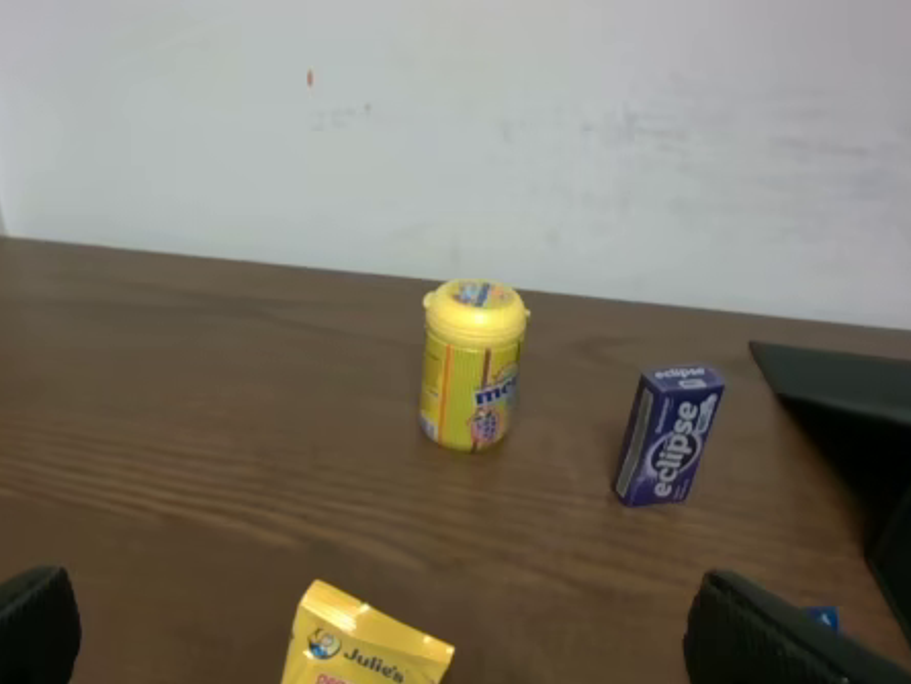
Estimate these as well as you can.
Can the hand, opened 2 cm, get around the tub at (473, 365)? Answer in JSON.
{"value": false}

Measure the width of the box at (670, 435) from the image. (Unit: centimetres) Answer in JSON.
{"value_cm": 4.0}

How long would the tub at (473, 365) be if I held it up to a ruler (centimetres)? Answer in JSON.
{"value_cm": 9.9}

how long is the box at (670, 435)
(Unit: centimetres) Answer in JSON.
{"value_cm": 7.9}

